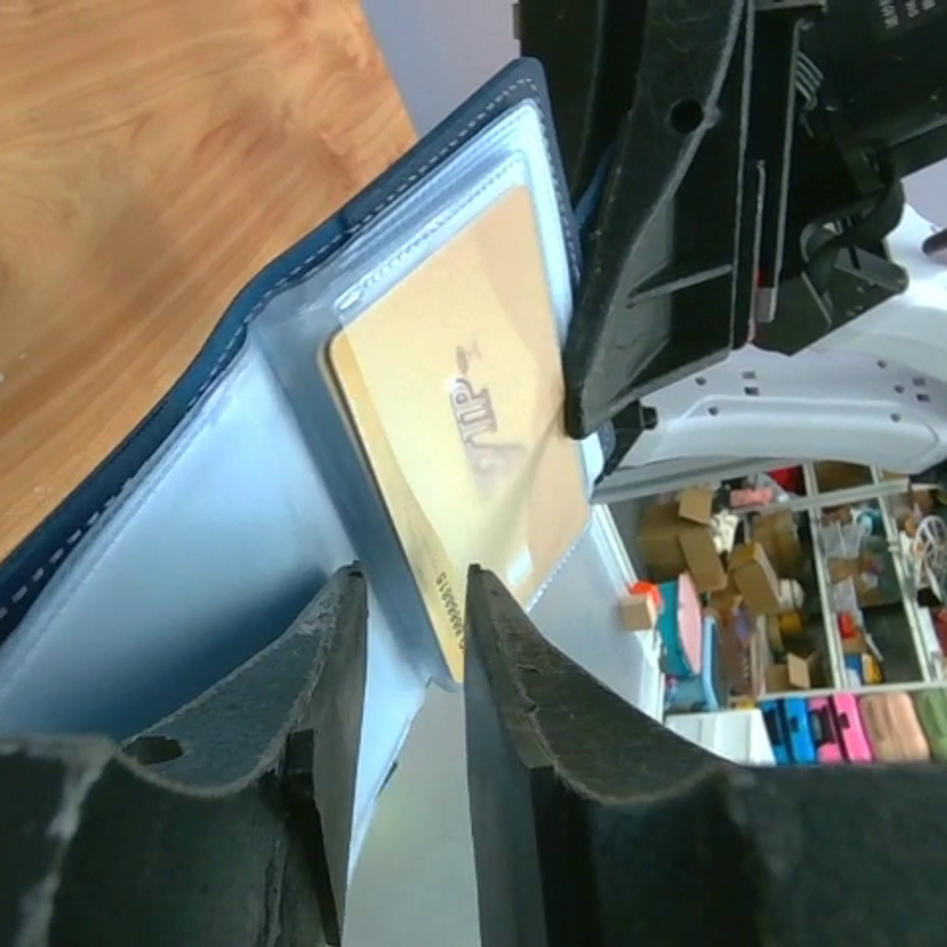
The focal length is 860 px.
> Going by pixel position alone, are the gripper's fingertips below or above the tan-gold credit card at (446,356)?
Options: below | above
below
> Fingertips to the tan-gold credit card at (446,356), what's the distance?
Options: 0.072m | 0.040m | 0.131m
0.040m
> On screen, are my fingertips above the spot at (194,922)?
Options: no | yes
yes
